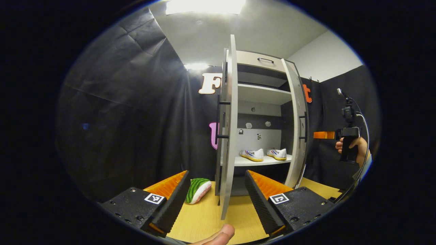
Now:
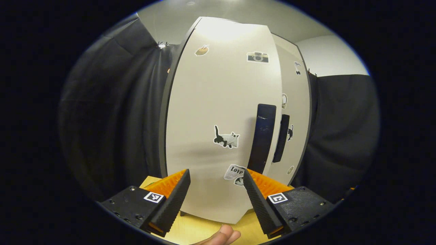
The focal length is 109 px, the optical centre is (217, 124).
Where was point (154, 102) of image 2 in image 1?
[190, 118]
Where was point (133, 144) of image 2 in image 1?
[172, 151]
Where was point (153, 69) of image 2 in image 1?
[185, 90]
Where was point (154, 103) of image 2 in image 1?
[190, 118]
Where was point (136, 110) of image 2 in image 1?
[175, 123]
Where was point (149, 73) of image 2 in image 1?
[183, 93]
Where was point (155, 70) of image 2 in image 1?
[187, 91]
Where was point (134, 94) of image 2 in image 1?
[173, 110]
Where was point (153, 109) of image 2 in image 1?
[189, 123]
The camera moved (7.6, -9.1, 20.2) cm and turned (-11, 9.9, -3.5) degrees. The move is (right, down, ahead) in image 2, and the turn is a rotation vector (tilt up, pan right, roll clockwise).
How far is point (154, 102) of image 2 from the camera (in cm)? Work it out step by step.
In image 1: (190, 118)
Lens distortion: too large to triangulate
Depth ~ 77.7 cm
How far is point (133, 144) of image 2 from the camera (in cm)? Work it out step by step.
In image 1: (172, 151)
Lens distortion: too large to triangulate
Depth ~ 62.4 cm
